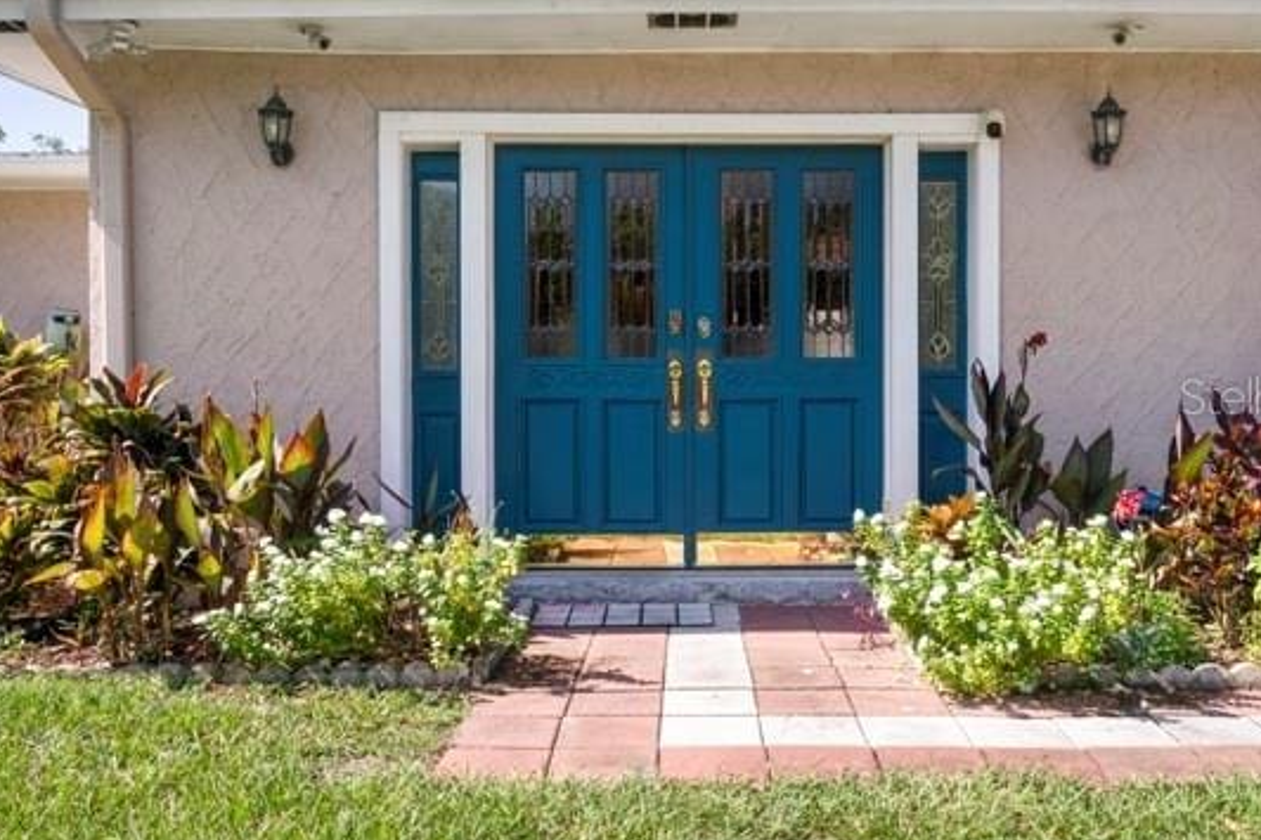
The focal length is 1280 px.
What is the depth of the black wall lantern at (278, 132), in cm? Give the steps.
Edges: (276, 88), (276, 166)
True size ≈ 37.1 cm
Apparent size = 166 − 88 = 78 px
Distance from the camera = focal length × true size ÷ apparent size = 1280 × 37.1 ÷ 78 = 608.8 cm
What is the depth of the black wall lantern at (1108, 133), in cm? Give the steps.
Edges: (1111, 91), (1097, 166)
True size ≈ 36.4 cm
Apparent size = √((1111 − 1097)² + (166 − 91)²) = 76 px
Distance from the camera = focal length × true size ÷ apparent size = 1280 × 36.4 ÷ 76 = 613.1 cm
